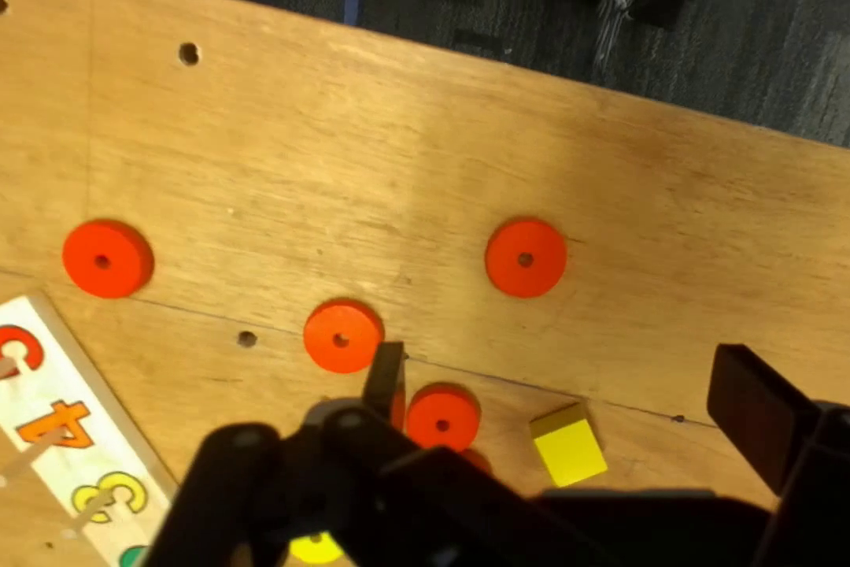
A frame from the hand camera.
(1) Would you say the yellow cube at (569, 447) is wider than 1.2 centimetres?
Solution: yes
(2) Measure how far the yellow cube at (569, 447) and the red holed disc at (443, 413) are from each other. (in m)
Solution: approximately 0.064 metres
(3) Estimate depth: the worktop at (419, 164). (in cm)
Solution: approximately 25.5 centimetres
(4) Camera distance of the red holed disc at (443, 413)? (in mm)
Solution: approximately 284 millimetres
